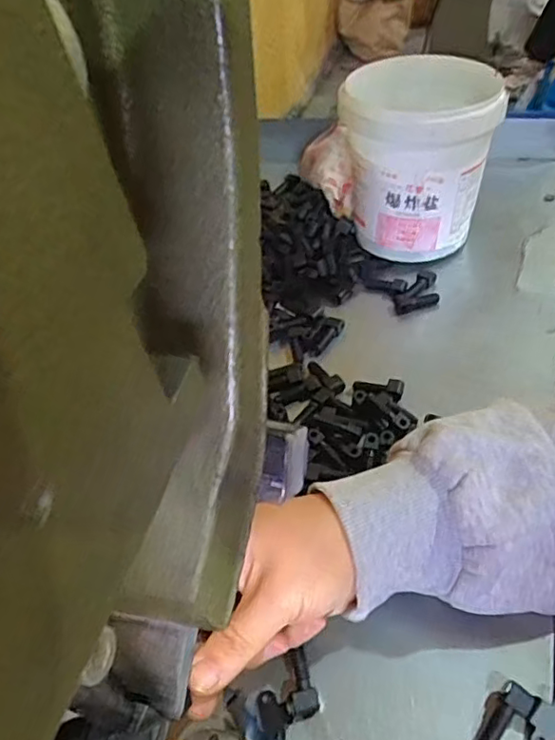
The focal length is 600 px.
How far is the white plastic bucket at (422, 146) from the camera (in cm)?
49.7
